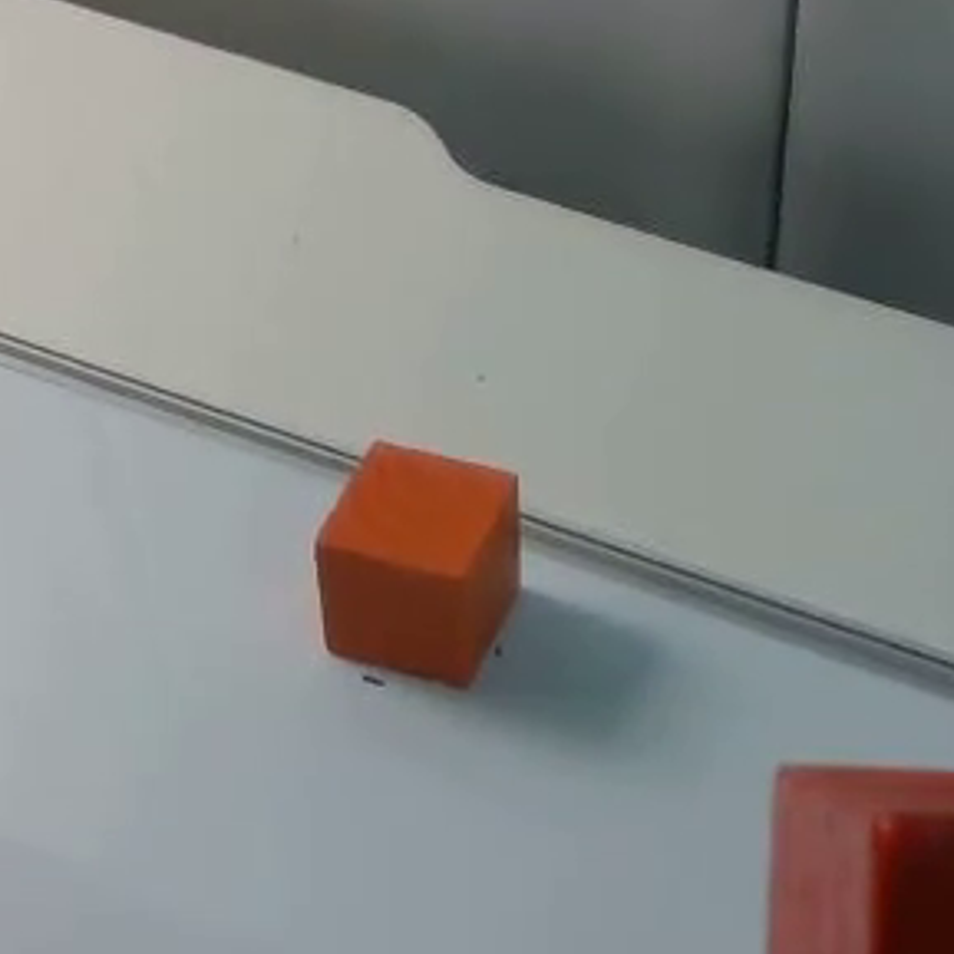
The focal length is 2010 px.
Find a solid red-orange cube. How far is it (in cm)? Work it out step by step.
Location: (417, 539)
Opposite edges: (392, 670), (443, 458)
Apparent span = sqrt((443 - 392)^2 + (670 - 458)^2) = 218 px
True span ≈ 6.8 cm
Distance from the camera = focal length * true span / apparent span = 2010 * 6.8 / 218 = 62.7 cm
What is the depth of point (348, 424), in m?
0.714
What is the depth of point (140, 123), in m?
0.830
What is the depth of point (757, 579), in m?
0.660
